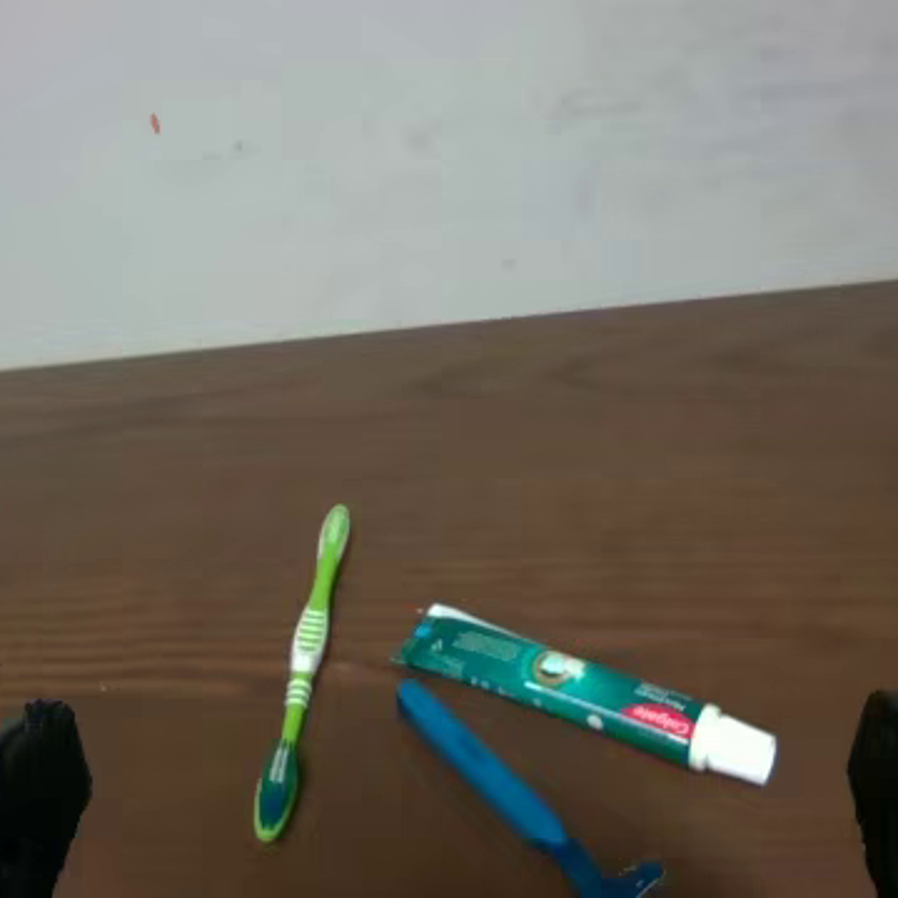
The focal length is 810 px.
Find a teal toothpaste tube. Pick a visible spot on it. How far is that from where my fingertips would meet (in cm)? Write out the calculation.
Where the fingertips would meet: at (439, 737), depth: about 9.5 cm
Teal toothpaste tube: at (460, 647), depth: about 31.6 cm
Ahead = object depth - fingertip depth = 31.6 - 9.5 = 22.1 cm
Right of the fingertips: about 0.6 cm
Down from the fingertips: about 4.3 cm
Total distance = sqrt(ahead^2 + right^2 + down^2) = sqrt(22.1^2 + 0.6^2 + 4.3^2) = 22.5 cm
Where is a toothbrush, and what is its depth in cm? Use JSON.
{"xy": [278, 782], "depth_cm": 27.4}
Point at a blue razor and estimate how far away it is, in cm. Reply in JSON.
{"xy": [450, 737], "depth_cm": 27.8}
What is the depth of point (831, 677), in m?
0.30
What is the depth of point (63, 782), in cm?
9.2
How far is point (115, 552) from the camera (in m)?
0.41
